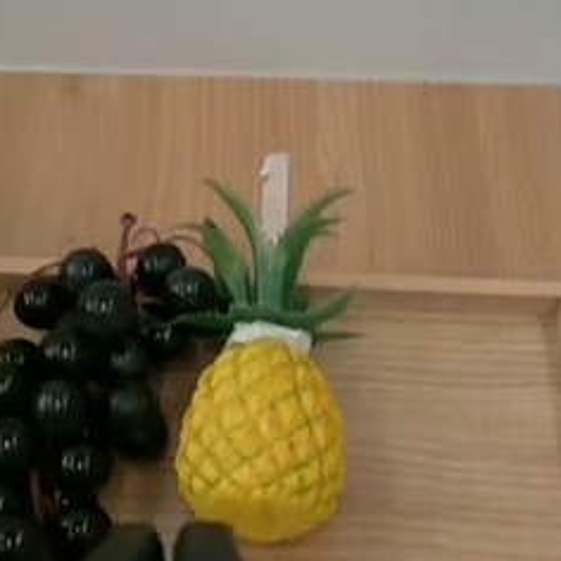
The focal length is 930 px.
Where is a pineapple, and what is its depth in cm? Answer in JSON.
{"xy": [262, 429], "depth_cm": 29.7}
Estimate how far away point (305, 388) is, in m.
0.312
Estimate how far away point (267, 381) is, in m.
0.307
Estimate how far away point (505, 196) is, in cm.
44.7
